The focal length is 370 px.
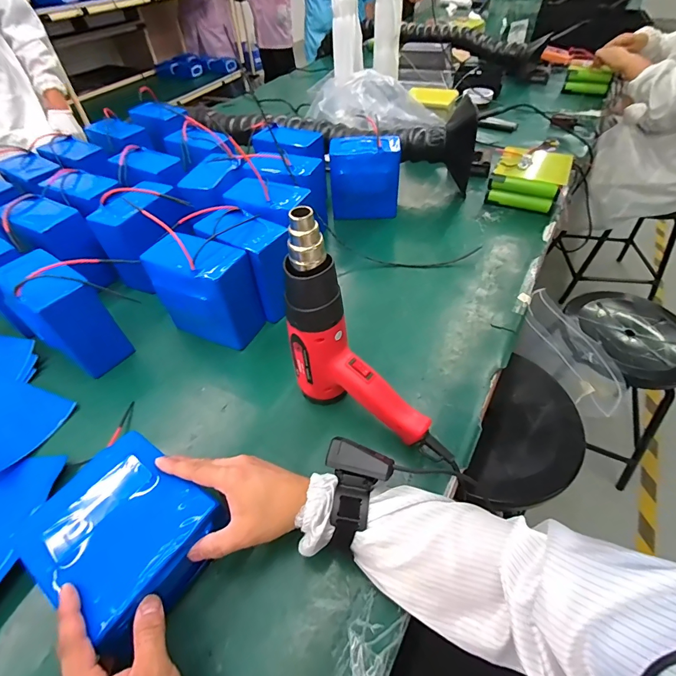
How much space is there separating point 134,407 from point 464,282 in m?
0.571

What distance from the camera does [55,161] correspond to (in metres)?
0.785

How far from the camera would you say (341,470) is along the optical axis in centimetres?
40.2

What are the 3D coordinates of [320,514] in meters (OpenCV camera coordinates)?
(-0.017, 0.169, 0.357)

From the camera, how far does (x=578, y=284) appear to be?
159.1cm

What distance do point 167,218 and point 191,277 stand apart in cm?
21.5

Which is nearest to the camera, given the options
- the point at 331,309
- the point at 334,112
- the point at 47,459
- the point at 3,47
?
the point at 331,309

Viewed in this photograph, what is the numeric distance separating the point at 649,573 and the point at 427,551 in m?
0.162

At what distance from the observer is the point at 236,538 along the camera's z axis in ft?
1.152

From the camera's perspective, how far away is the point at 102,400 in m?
0.546

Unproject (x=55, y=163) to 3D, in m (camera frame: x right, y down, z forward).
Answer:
(-0.591, -0.366, 0.781)

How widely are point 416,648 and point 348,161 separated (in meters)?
0.778

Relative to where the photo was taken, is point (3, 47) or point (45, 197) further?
point (3, 47)

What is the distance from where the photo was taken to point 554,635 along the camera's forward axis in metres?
0.258

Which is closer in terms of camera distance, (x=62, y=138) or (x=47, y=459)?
(x=47, y=459)

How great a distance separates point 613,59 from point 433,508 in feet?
4.877

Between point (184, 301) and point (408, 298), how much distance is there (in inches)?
14.10

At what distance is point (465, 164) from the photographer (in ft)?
2.579

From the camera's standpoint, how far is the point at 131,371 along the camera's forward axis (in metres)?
0.583

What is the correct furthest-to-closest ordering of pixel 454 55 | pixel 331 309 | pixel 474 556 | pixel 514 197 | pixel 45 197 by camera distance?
pixel 454 55, pixel 514 197, pixel 45 197, pixel 331 309, pixel 474 556

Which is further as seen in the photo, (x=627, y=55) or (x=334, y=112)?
(x=627, y=55)

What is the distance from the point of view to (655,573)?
0.782 ft

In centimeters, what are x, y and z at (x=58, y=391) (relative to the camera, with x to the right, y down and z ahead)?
(-41.2, 7.9, 54.9)
